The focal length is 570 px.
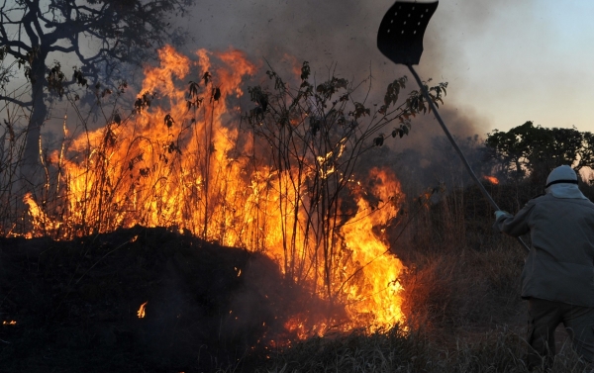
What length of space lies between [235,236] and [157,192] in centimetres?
122

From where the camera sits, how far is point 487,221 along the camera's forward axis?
11.9 m

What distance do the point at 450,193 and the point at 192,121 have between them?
6757 millimetres

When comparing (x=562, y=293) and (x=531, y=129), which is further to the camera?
(x=531, y=129)

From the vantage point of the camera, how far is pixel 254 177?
6684 millimetres

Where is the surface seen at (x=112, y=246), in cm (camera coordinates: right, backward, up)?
(-176, -543, -58)

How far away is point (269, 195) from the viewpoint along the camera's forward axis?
22.1ft

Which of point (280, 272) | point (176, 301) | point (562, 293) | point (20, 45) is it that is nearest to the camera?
point (562, 293)

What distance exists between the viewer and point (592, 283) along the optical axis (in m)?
3.85

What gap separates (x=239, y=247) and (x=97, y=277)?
61.8 inches

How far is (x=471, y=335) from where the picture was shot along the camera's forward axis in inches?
222

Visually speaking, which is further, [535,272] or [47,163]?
[47,163]

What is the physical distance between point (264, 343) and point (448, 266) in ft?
10.8

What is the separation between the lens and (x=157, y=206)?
6832 mm

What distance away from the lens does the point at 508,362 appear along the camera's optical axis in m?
4.07

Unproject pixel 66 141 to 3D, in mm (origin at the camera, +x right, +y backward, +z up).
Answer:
(-2766, -6840, 535)

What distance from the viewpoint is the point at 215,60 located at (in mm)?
6941

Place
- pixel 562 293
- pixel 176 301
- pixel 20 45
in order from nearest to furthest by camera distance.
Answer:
pixel 562 293
pixel 176 301
pixel 20 45

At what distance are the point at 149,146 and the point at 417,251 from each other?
13.9 ft

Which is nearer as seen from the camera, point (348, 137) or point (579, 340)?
point (579, 340)

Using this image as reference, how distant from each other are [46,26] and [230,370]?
47.8 feet

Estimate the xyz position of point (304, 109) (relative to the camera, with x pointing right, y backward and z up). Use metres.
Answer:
(0.08, -6.18, 0.84)

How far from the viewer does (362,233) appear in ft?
21.5
